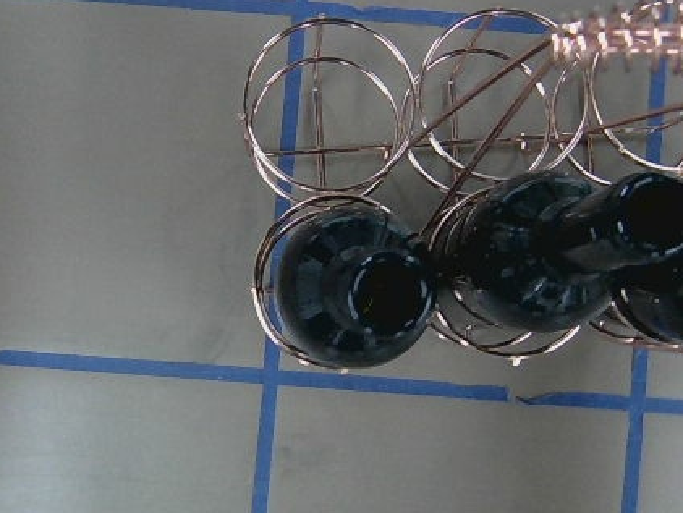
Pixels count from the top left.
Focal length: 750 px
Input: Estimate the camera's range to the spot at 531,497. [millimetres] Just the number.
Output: 482
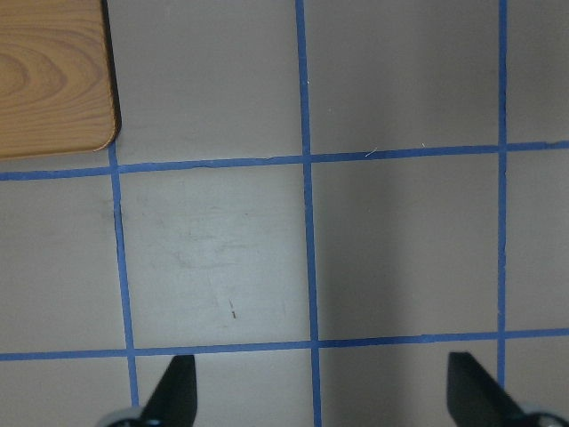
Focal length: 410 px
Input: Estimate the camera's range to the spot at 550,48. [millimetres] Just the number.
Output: 493
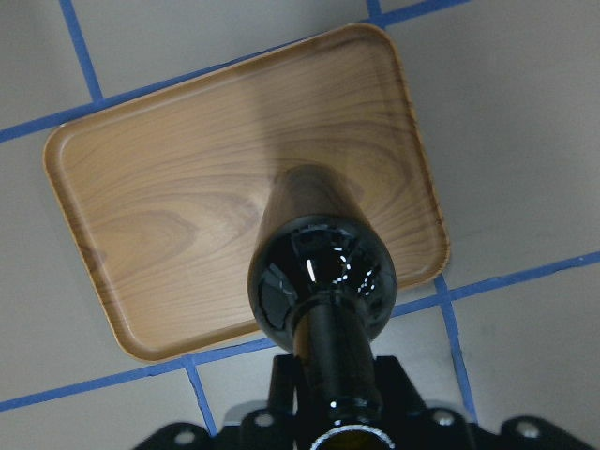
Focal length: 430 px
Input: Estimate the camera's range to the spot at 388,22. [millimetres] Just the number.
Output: 350
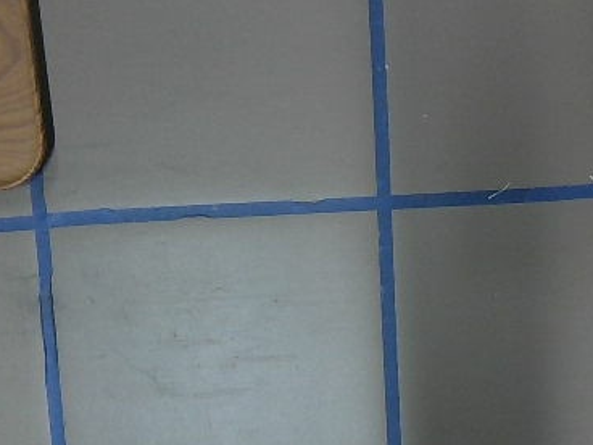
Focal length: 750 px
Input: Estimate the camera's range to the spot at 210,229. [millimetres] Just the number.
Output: 530
